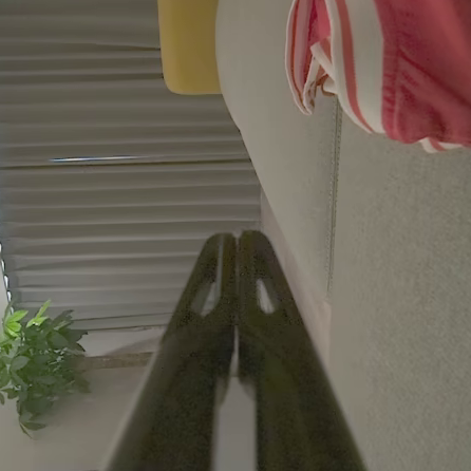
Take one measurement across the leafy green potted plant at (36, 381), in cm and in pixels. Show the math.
Real span ≈ 77.7 cm
Opposite edges: (31, 312), (40, 428)
Span in the image = √((40 - 31)² + (428 - 312)²) = 116 px
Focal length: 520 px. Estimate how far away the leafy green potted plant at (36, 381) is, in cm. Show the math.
Distance from the camera = focal length × real span / span in the image = 520 × 77.7 / 116 = 348.3 cm
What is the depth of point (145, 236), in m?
4.13
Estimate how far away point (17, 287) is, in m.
4.21
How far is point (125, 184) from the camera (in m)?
3.97
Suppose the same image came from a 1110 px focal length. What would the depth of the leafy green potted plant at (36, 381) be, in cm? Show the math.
Distance from the camera = focal length × real span / span in the image = 1110 × 77.7 / 116 = 743.5 cm
